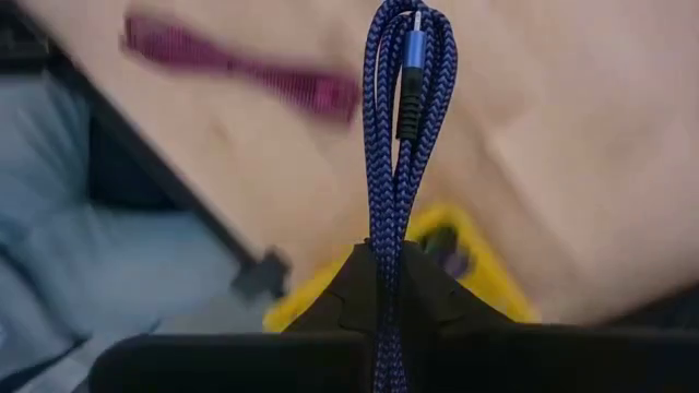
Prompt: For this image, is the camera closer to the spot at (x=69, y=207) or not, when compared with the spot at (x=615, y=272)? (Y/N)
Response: N

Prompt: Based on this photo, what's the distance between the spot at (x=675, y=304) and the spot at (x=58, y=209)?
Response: The segment joining the spot at (x=675, y=304) and the spot at (x=58, y=209) has a length of 80.0 cm.

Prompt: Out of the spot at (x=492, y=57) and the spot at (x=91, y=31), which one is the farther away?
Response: Of the spot at (x=492, y=57) and the spot at (x=91, y=31), the more distant from the viewpoint is the spot at (x=91, y=31).

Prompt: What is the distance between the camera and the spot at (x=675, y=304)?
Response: The depth of the spot at (x=675, y=304) is 24.2 cm.

